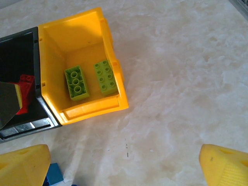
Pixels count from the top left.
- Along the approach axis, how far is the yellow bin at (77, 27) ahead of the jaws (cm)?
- Around 24.5cm forward.
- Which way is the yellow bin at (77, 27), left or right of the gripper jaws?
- I'm going with left.
